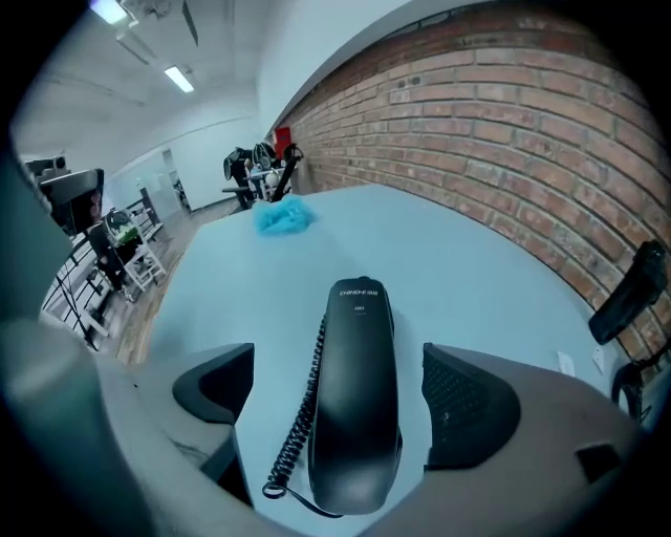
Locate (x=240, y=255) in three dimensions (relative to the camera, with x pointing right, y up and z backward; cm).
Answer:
(-19.5, 2.5, -29.9)

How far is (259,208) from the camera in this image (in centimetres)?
35.7

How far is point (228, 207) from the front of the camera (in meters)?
3.314

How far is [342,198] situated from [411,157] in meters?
0.320

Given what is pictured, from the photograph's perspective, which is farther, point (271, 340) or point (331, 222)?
point (331, 222)

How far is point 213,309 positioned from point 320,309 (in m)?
0.161

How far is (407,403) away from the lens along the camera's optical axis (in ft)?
0.342

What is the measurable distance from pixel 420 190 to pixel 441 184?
0.305 feet

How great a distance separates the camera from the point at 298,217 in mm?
364

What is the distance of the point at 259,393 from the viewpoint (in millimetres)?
117

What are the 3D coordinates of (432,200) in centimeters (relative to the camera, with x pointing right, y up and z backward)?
(35.3, 24.1, -49.6)

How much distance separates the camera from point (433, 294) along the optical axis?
194mm

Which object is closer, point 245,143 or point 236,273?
point 236,273

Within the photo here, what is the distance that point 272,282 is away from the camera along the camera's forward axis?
234 millimetres

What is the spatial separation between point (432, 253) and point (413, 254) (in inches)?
1.54

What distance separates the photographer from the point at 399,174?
1.907 ft

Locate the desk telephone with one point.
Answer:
(356,398)

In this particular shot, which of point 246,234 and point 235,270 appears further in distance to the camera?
point 246,234
